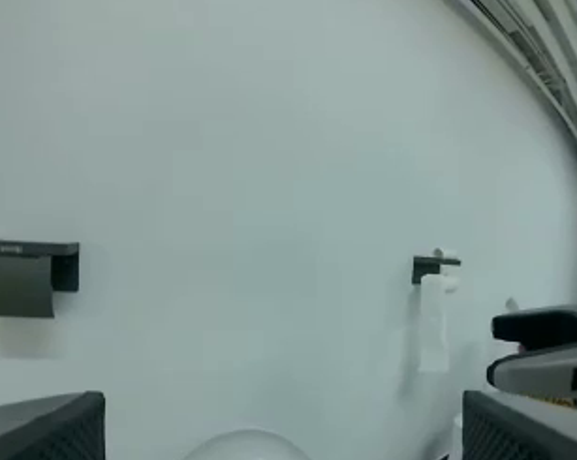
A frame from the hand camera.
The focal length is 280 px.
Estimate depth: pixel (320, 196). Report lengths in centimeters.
Looking through the camera, pixel (320, 196) is about 75.6 cm away.

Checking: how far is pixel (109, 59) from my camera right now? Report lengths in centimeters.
The z-distance from the camera to pixel (109, 59) is 52.3 cm.

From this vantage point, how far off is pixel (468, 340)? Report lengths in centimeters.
Seen from the camera, pixel (468, 340) lies at a depth of 112.2 cm.

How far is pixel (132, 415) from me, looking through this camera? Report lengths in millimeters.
The distance from the camera to pixel (132, 415) is 499 mm.

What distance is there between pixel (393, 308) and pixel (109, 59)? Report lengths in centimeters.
Pixel (109, 59) lies at a distance from pixel (393, 308) of about 103.8 cm.

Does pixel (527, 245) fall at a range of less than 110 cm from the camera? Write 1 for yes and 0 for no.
0

